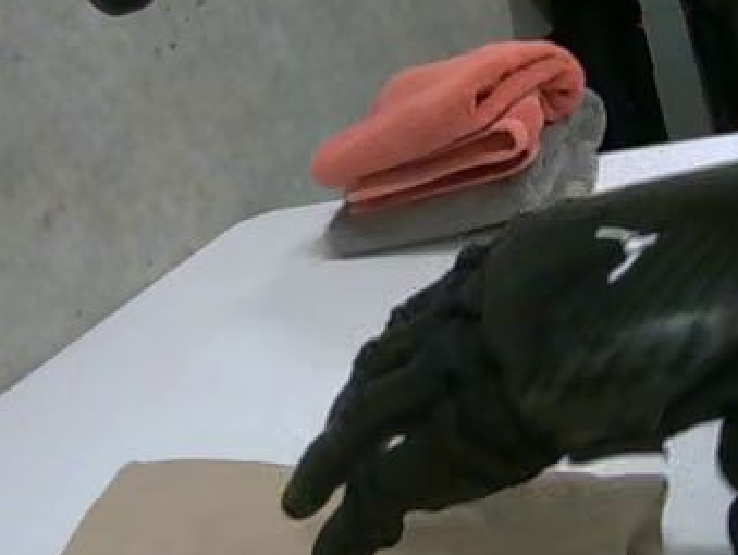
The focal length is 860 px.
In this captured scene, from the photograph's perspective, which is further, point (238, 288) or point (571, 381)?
point (238, 288)

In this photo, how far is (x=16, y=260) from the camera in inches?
30.23

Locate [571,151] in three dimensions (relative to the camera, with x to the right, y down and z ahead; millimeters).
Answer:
(160, -100, 660)

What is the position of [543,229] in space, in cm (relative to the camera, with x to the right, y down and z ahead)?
(4.8, -1.3, 23.2)

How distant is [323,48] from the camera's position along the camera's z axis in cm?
115.5

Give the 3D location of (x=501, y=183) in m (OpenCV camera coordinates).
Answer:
(0.101, -0.071, 0.638)

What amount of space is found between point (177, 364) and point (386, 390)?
44.9cm

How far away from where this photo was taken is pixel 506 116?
2.006 feet

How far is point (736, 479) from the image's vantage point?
206 mm

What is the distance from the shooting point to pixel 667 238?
0.21m

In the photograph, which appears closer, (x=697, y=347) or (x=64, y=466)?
(x=697, y=347)

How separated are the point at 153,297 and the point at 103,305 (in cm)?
4.6

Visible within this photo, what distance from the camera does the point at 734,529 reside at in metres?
0.21

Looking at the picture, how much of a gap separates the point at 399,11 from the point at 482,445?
47.38 inches

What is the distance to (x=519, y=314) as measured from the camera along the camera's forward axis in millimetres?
215

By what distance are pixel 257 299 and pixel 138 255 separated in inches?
8.04

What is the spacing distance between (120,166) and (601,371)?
743mm

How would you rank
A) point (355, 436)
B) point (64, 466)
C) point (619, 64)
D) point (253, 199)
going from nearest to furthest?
point (355, 436) < point (64, 466) < point (253, 199) < point (619, 64)

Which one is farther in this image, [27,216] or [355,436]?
[27,216]

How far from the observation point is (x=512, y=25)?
1.70m

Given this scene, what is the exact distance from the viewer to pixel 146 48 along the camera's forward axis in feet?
2.96

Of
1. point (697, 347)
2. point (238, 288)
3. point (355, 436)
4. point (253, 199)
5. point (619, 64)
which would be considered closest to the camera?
point (697, 347)

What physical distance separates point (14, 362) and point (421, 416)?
24.21 inches
